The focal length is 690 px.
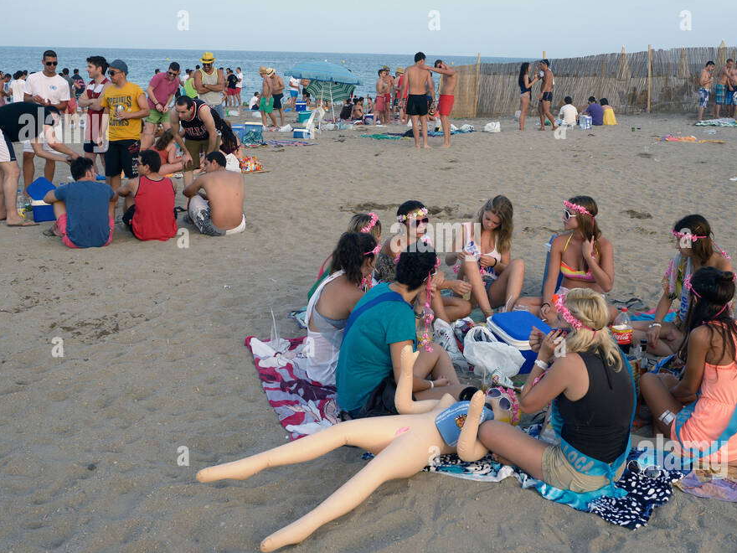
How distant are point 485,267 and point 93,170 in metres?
4.34

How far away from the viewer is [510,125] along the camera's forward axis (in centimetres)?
1759

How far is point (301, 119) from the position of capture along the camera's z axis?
56.2 ft

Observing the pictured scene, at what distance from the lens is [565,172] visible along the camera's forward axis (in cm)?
1059

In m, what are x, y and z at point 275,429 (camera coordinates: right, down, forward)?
(-0.51, 0.85, 3.92)

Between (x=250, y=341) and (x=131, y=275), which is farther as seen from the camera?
(x=131, y=275)

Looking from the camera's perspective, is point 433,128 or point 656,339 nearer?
point 656,339

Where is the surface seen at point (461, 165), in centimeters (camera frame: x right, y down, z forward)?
(154, -183, 1136)

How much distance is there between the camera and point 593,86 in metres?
20.0

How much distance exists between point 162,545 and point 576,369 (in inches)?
74.7

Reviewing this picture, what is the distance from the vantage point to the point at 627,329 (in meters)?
4.36

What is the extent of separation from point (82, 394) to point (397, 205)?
5146 millimetres

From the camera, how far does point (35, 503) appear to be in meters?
3.32

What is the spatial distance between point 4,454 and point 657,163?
1037 centimetres

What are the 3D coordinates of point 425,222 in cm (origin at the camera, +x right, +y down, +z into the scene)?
(40, -38, 482)

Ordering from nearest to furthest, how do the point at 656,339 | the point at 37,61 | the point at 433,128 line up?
the point at 656,339 → the point at 433,128 → the point at 37,61

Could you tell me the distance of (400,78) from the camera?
742 inches

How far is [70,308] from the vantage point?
18.8 ft

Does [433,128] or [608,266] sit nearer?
[608,266]

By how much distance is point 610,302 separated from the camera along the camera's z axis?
5236mm

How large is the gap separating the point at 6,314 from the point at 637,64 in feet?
60.7

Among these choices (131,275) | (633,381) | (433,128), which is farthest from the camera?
(433,128)

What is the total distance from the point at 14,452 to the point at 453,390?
7.48 ft
